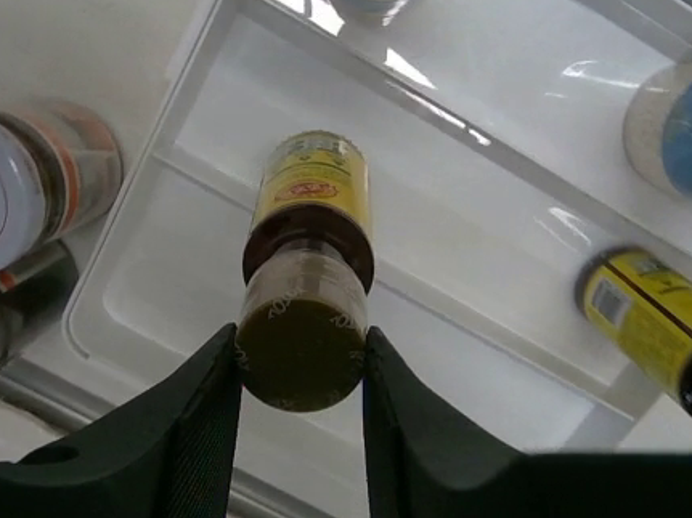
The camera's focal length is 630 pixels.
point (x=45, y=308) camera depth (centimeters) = 29.6
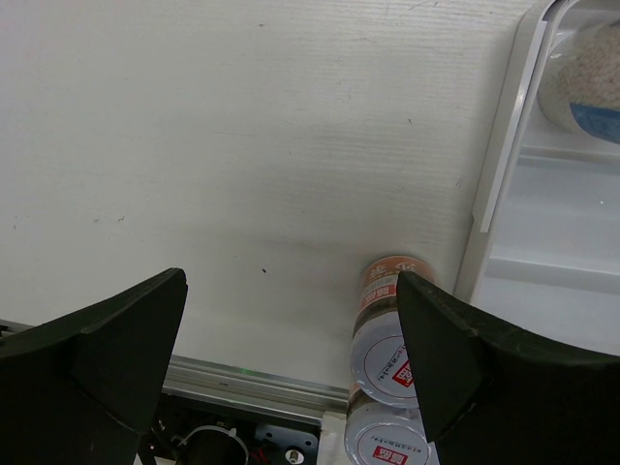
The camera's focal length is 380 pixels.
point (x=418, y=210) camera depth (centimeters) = 27.7
